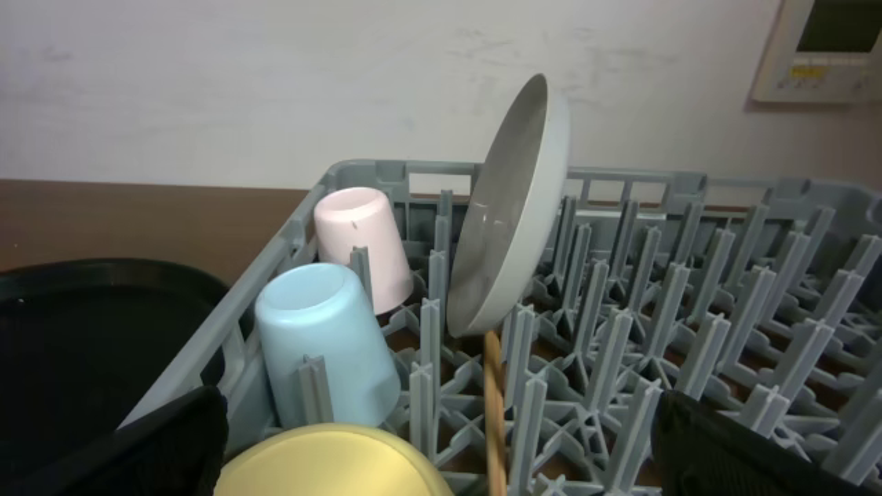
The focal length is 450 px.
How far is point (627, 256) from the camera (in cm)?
42.5
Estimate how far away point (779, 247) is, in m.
0.443
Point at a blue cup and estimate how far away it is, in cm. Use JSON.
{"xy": [324, 345], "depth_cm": 23.6}
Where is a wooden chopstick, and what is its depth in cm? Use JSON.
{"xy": [494, 407], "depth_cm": 27.3}
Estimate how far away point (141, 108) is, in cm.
59.7
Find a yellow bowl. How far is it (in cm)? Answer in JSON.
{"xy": [338, 465], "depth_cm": 18.6}
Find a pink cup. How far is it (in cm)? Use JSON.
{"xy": [379, 265], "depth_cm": 34.4}
